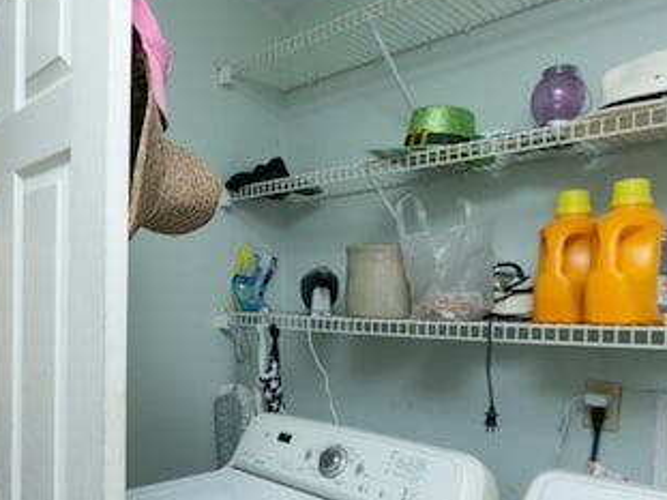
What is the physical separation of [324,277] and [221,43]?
0.84 meters

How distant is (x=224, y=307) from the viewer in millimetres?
1871

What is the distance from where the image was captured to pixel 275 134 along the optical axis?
82.2 inches

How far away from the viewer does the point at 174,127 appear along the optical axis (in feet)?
5.77

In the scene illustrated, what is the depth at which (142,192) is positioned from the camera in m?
0.89

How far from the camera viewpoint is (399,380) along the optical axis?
174cm

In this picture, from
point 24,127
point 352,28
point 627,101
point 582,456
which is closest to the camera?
point 24,127

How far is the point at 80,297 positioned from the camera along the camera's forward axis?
2.41 feet

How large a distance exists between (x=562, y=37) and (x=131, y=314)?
128 cm

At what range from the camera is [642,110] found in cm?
122

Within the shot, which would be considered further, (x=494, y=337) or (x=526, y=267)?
(x=526, y=267)

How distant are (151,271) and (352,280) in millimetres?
582

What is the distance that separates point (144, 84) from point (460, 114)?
790 mm

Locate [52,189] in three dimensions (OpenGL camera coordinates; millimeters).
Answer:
(-422, 92, -835)

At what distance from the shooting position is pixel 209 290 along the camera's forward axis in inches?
72.3

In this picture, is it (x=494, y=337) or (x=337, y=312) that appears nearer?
(x=494, y=337)

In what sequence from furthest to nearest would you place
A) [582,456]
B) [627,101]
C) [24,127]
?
[582,456] > [627,101] > [24,127]

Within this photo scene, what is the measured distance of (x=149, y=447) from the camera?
1.63 m

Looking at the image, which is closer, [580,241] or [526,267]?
[580,241]

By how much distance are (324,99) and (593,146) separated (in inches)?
33.6

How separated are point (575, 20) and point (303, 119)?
82 cm

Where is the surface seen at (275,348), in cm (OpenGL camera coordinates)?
(-18, -30, -177)

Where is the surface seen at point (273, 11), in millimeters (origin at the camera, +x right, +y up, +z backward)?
(-228, 797, -2114)
